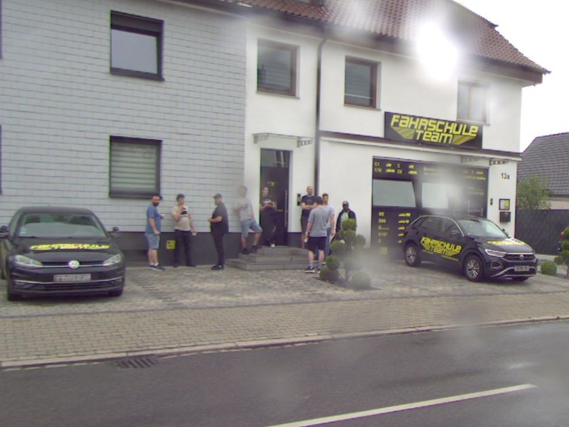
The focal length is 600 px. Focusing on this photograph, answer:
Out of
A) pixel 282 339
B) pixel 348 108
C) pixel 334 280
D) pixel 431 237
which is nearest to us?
pixel 282 339

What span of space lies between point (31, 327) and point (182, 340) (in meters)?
1.95

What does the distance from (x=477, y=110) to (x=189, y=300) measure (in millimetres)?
13883

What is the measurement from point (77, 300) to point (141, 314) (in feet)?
5.03

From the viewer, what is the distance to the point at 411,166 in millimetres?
18754

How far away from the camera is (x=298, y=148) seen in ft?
56.3

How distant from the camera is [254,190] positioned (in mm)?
16623

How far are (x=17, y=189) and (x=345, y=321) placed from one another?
28.8 feet

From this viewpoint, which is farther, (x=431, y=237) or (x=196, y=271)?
(x=431, y=237)

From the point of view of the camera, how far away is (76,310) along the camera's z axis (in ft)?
30.5

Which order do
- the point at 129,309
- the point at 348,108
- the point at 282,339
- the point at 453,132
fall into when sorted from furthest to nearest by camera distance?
the point at 453,132, the point at 348,108, the point at 129,309, the point at 282,339

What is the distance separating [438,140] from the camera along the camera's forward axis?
19.2 m

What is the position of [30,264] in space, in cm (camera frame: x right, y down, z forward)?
(-387, 76, 977)

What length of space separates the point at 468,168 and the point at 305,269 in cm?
833

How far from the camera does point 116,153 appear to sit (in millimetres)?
15390

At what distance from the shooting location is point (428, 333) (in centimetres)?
848

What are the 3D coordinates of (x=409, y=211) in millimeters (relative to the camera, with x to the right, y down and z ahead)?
(4022, -75, 18969)

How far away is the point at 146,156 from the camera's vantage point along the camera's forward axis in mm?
15713

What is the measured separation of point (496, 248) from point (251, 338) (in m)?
8.30

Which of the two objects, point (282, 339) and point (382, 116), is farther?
point (382, 116)

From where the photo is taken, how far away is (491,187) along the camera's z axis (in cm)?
2032

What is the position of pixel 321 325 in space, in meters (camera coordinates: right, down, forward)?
(0.56, 1.60, 8.84)

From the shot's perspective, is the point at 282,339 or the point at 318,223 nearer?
the point at 282,339
